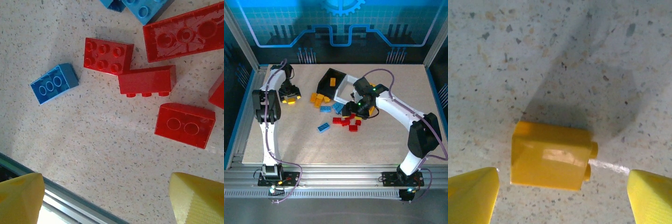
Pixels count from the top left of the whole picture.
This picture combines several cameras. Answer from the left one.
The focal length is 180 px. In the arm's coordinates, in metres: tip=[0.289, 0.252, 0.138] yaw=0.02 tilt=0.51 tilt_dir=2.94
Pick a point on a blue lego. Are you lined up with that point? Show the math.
Blue lego: pixel (54, 82)
Spot straight below the gripper: (156, 116)
Error right in the picture ≈ -0.129 m
Error up in the picture ≈ 0.023 m
Picture right, in the arm's axes = (cos(yaw), sin(yaw)) = (cos(0.02), sin(0.02)) = (1.000, 0.020)
Picture up, in the arm's axes = (-sin(yaw), cos(yaw)) = (-0.020, 1.000)
Move = error right × picture right + error up × picture up = -0.129 × (1.000, 0.020) + 0.023 × (-0.020, 1.000) = (-0.129, 0.020) m
Target = tip + move = (0.289, 0.252) + (-0.129, 0.020) = (0.160, 0.272) m
Distance to move = √((-0.129)² + 0.020²) = 0.131 m
Lined up (within 0.02 m)? 0.131 ≥ 0.02, so no
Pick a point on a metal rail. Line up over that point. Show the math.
Metal rail: pixel (9, 163)
Spot straight below the gripper: (156, 116)
Error right in the picture ≈ -0.323 m
Error up in the picture ≈ -0.181 m
Picture right, in the arm's axes = (cos(yaw), sin(yaw)) = (cos(0.02), sin(0.02)) = (1.000, 0.020)
Picture up, in the arm's axes = (-sin(yaw), cos(yaw)) = (-0.020, 1.000)
Move = error right × picture right + error up × picture up = -0.323 × (1.000, 0.020) + (-0.181) × (-0.020, 1.000) = (-0.319, -0.187) m
Target = tip + move = (0.289, 0.252) + (-0.319, -0.187) = (-0.030, 0.065) m
Distance to move = √((-0.319)² + (-0.187)²) = 0.370 m
Lined up to begin with (within 0.02 m)? 0.370 ≥ 0.02, so no
